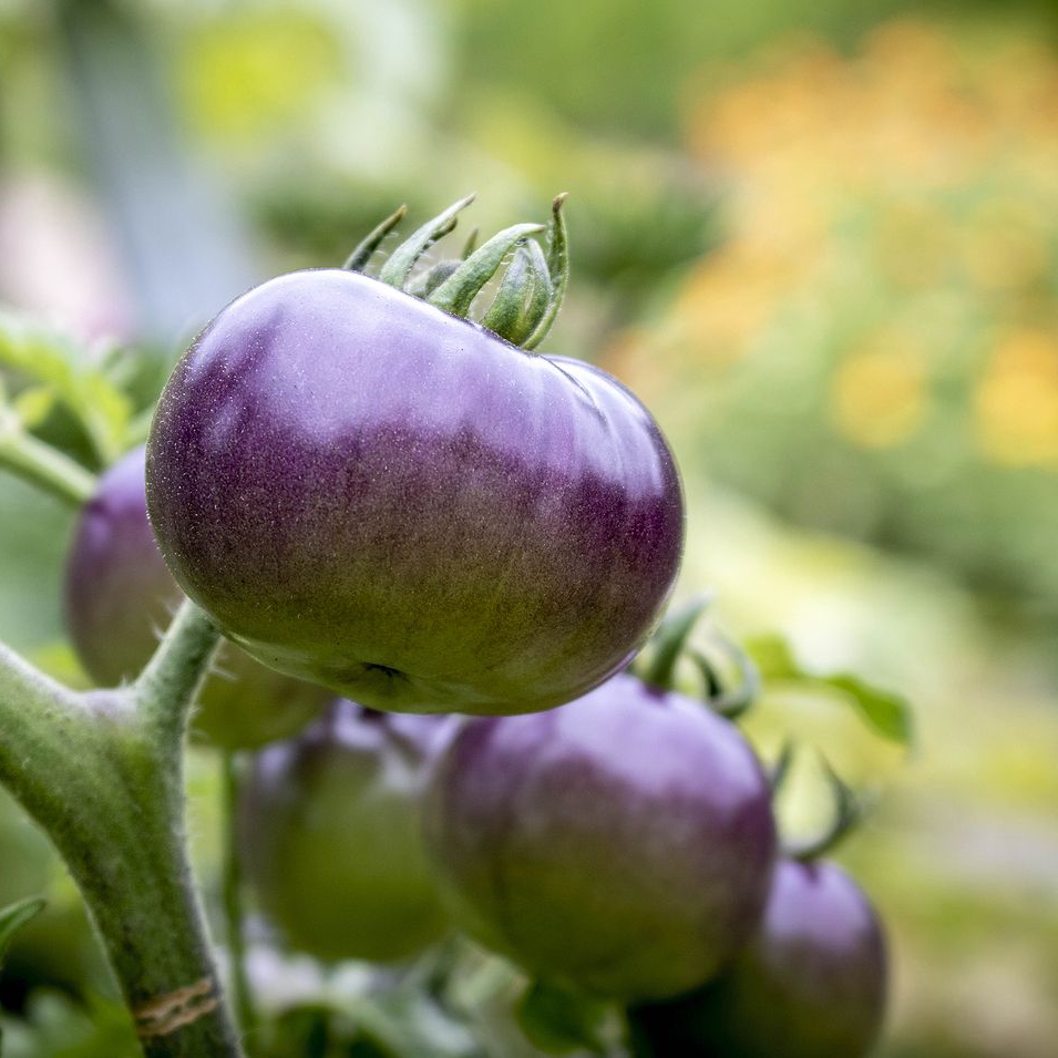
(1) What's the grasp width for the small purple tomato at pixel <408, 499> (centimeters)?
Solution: For the small purple tomato at pixel <408, 499>, the width is 5.6 cm.
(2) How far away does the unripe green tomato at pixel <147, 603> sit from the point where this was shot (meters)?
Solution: The camera is separated from the unripe green tomato at pixel <147, 603> by 0.300 m.
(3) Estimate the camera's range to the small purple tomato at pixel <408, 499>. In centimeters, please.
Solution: Looking through the camera, the small purple tomato at pixel <408, 499> is about 23.3 cm away.
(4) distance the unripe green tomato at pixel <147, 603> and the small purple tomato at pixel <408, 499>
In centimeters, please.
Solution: The segment joining the unripe green tomato at pixel <147, 603> and the small purple tomato at pixel <408, 499> has a length of 7.6 cm.
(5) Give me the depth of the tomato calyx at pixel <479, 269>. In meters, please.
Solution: From the viewpoint of this photo, the tomato calyx at pixel <479, 269> is 0.246 m away.
